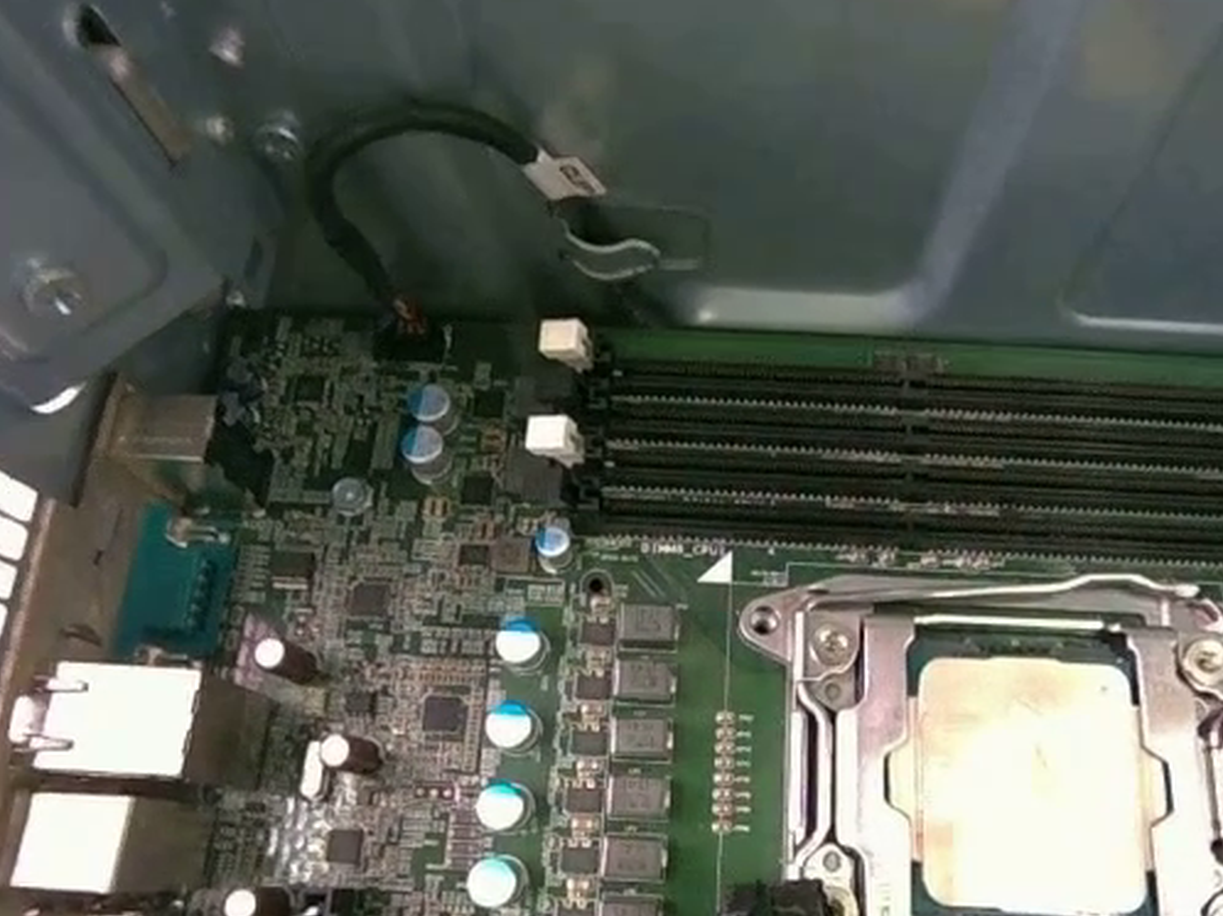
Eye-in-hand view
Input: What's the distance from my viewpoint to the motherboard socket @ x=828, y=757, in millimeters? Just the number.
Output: 173
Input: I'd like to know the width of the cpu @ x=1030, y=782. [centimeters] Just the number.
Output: 4.4
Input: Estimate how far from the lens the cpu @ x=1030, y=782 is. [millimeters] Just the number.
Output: 169
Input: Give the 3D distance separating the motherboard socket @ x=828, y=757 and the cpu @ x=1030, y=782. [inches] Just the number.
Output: 1.4
